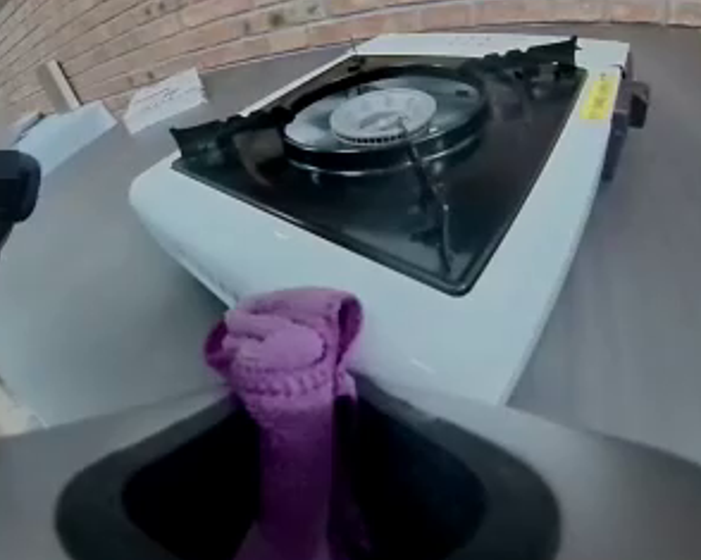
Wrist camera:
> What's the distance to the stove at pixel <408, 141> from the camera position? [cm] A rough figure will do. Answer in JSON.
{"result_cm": 17}
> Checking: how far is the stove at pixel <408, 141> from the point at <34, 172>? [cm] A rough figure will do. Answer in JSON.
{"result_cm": 16}
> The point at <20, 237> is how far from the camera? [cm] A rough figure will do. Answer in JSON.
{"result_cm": 40}
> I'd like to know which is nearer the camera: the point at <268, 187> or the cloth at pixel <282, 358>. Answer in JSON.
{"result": "cloth at pixel <282, 358>"}
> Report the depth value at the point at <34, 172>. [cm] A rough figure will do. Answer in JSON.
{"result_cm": 9}
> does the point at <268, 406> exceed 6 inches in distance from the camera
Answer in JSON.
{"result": false}
